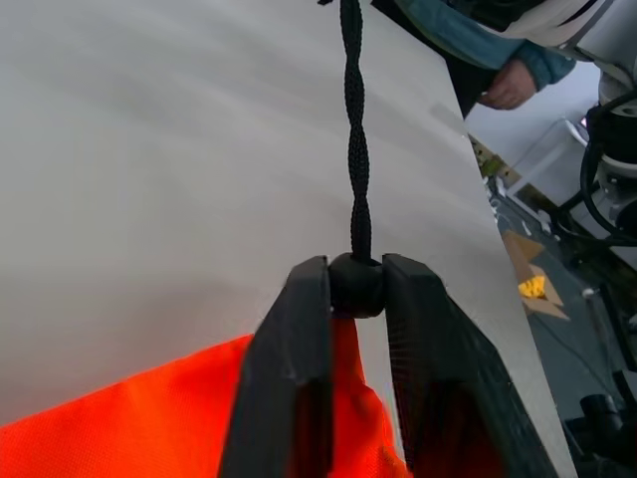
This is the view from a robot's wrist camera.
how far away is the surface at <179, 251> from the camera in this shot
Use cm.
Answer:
15.7
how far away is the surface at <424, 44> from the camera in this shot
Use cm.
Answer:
72.6
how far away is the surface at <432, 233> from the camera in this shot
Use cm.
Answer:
27.4
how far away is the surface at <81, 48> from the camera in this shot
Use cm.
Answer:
20.1
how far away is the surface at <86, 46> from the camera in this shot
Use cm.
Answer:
20.5
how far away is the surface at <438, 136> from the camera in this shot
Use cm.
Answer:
41.1
